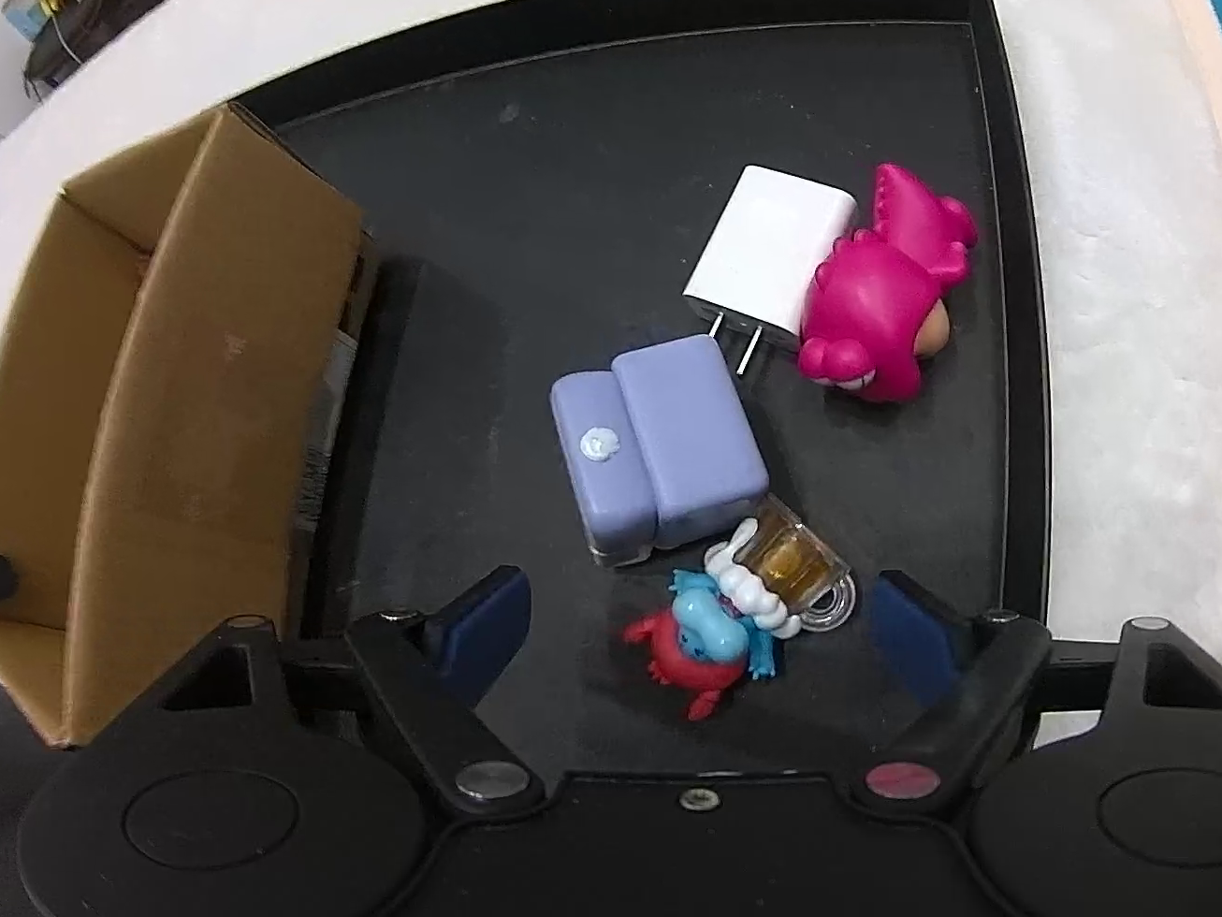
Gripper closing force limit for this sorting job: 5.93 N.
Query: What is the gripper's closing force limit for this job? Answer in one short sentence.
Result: The closing force limit is 5.93 N.
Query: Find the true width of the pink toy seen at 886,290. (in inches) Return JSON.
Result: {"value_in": 1.5}
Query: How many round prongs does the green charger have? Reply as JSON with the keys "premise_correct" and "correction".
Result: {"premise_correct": false, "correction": "The charger is white, and its two visible prongs are flat."}
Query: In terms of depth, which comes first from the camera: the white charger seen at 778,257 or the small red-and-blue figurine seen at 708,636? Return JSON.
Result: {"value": "small red-and-blue figurine"}
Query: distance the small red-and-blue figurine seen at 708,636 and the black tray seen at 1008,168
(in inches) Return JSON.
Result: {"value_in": 6.5}
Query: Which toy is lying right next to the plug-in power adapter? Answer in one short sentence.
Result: A bright pink toy is lying right next to the adapter.
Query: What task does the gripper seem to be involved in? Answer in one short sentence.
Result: It seems to be picking up small items from a dark surface, perhaps to put them in the cardboard box.
